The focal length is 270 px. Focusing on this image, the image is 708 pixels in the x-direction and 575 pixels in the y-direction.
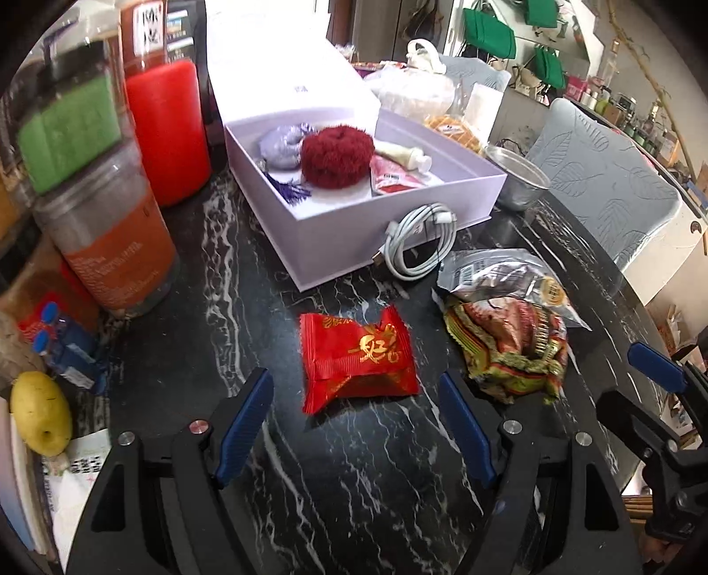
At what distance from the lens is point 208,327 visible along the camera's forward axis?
16.0cm

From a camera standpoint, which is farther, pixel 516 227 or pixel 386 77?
pixel 386 77

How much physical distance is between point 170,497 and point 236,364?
9.4 cm

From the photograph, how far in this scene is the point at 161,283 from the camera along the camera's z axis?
16.1 cm

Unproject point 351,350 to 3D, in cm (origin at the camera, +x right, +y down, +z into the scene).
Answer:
(-0.1, 2.4, 12.6)

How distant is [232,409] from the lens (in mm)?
83

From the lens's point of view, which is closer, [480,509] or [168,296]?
[480,509]

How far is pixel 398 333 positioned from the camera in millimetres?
144

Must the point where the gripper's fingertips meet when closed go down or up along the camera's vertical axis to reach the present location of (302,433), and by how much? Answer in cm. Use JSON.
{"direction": "down", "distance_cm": 3.6}

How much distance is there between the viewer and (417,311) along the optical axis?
18.3 centimetres

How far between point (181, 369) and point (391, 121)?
37.8 centimetres

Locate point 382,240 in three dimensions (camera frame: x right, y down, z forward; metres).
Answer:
(0.021, -0.043, 0.192)

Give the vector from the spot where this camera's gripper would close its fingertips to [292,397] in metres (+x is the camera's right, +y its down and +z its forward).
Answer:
(-0.033, 0.019, 0.010)

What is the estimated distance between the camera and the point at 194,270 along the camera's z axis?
18.6cm

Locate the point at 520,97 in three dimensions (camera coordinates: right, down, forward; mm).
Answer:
(1386, -1673, 1451)

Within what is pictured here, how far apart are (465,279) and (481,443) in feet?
0.394

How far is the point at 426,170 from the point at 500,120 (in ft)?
7.399

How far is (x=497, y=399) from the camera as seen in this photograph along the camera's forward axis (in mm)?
133

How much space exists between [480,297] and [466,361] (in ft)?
0.144

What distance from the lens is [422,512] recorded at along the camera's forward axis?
0.106 metres

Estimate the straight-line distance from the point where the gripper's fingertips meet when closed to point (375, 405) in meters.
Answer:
0.030

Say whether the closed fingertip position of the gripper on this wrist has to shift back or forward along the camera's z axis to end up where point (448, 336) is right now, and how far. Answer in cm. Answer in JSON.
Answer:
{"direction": "forward", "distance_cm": 4.3}

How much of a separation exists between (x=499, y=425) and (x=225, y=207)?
0.891ft

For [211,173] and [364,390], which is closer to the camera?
[364,390]

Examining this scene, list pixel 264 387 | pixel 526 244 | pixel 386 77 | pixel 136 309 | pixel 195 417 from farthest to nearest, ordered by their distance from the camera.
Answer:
pixel 386 77, pixel 526 244, pixel 136 309, pixel 195 417, pixel 264 387

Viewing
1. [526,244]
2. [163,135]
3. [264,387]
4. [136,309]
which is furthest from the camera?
[526,244]

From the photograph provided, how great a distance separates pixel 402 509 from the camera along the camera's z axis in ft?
0.353
